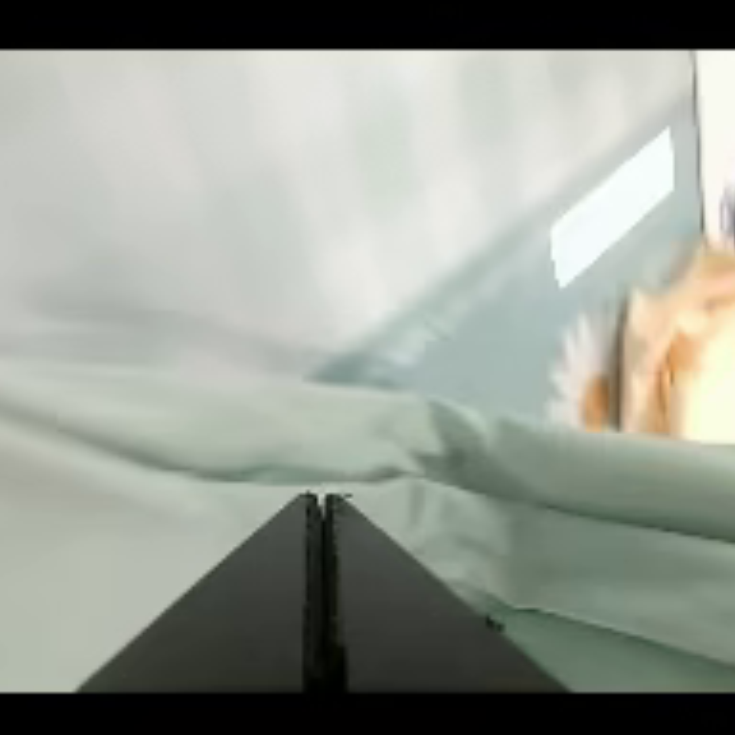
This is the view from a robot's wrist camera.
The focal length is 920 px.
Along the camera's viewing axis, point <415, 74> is 38.1 centimetres out.
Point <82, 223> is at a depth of 27.2 centimetres.
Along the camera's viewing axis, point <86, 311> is 27.8 centimetres out.
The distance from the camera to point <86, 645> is 29.8 centimetres.
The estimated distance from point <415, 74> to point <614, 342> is 23.6 centimetres.
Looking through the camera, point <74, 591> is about 29.1 centimetres away.
